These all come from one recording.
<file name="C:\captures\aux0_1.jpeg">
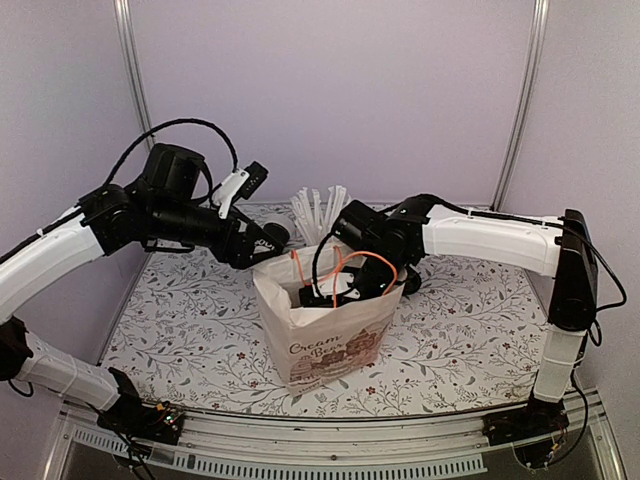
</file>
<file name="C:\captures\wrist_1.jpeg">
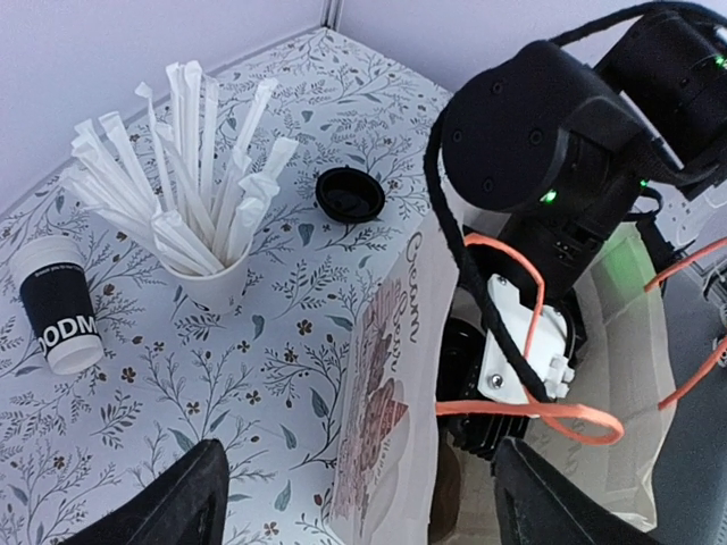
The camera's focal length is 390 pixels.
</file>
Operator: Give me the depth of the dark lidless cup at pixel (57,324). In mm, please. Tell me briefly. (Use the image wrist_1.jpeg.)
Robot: That's 285 mm.
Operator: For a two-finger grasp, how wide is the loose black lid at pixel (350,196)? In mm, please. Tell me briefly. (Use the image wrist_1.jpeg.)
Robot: 89 mm wide.
